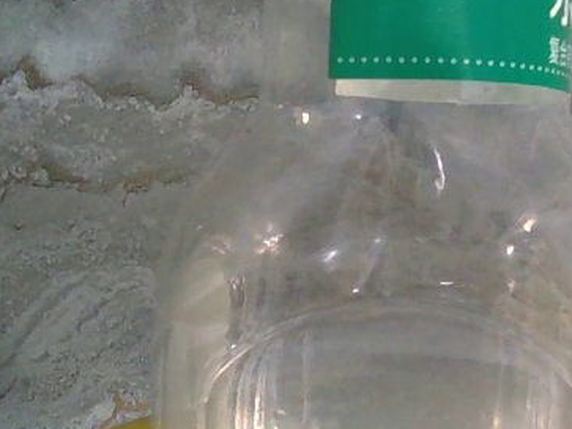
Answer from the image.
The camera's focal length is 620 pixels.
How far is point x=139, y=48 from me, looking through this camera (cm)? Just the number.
11.8
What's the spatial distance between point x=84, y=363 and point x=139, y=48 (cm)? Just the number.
6.6
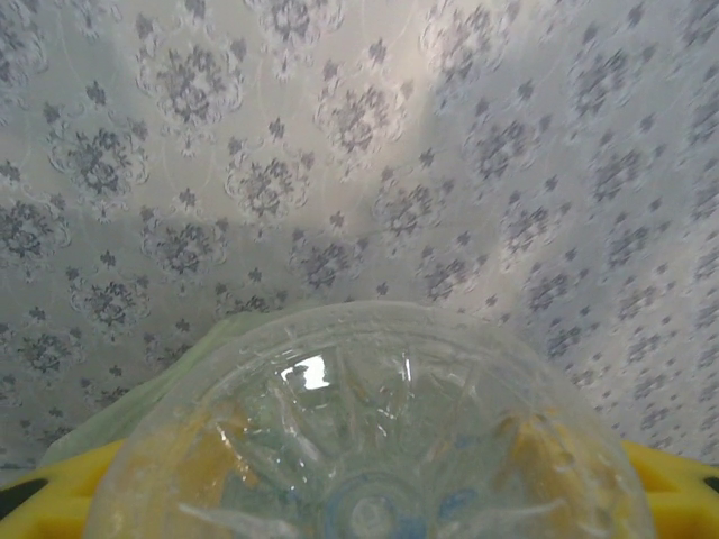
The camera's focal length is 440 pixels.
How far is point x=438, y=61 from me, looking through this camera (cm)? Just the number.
30.5
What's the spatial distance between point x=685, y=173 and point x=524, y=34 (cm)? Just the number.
21.3
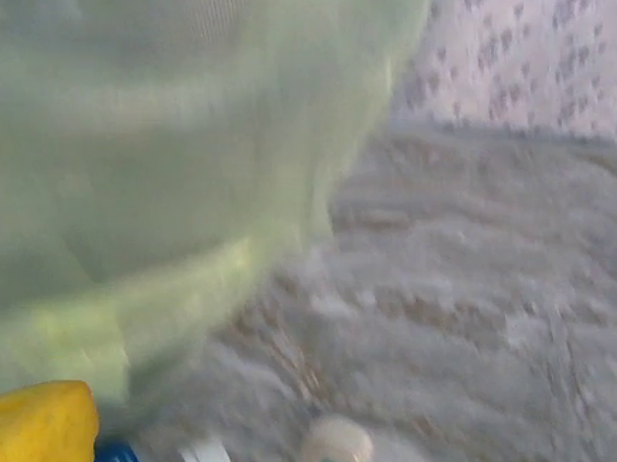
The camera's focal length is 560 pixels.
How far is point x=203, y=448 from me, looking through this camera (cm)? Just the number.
29.3
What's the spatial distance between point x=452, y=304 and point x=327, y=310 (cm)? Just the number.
11.4
